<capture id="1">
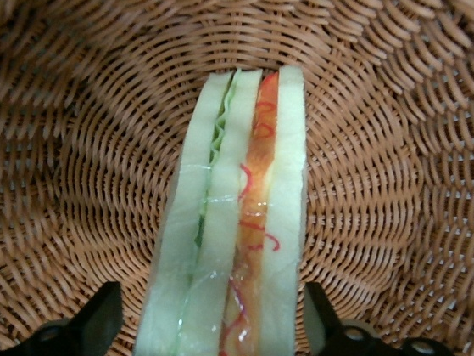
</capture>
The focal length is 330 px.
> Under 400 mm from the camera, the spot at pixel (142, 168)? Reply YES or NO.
YES
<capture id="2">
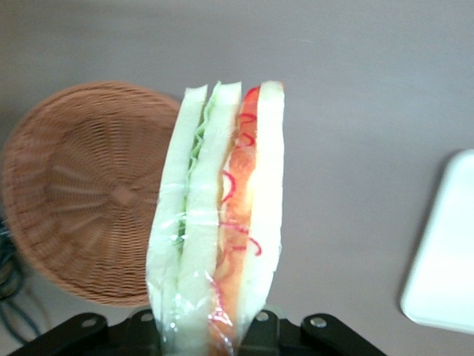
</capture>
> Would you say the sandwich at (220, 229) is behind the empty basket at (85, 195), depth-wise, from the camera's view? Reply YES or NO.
NO
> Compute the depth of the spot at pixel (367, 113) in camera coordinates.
433 mm
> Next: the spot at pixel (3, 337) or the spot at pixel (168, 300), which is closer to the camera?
the spot at pixel (168, 300)
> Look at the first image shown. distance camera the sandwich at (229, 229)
116 mm
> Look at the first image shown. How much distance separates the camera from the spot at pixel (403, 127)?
177 mm
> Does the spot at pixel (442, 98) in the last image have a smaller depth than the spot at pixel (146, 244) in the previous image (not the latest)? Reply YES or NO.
NO
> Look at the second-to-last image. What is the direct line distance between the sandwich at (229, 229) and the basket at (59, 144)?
133 mm
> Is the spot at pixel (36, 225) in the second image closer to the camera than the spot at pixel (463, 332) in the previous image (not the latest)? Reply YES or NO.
NO
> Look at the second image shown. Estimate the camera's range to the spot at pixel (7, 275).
484 mm
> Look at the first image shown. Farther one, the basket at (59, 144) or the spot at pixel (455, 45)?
the basket at (59, 144)
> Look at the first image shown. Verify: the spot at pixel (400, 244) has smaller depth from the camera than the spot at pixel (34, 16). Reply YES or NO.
NO
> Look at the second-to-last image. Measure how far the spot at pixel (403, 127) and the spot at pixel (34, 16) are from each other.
186 mm
